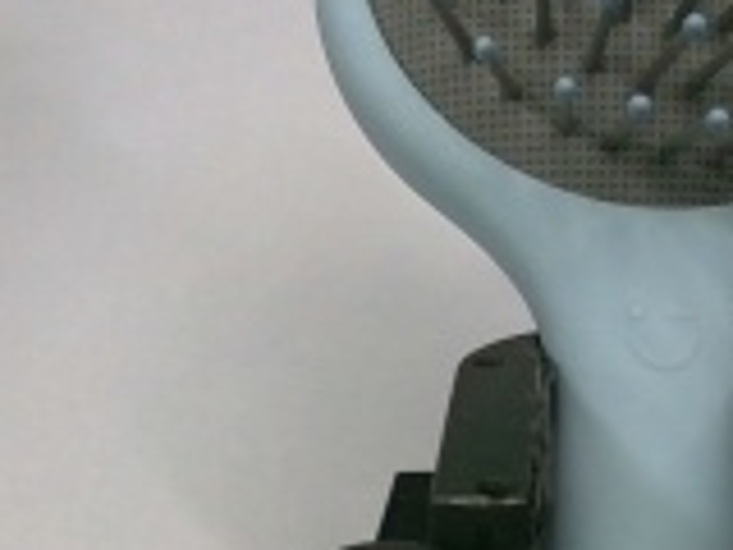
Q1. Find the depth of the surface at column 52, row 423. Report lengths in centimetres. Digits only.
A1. 25.4

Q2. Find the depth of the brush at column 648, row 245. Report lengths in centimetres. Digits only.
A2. 9.2

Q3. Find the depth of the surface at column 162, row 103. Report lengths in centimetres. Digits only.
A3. 33.7

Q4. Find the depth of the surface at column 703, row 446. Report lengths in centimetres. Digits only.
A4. 8.5

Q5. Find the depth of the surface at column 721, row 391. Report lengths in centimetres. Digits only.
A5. 8.7

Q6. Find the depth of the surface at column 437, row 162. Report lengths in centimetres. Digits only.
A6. 9.8

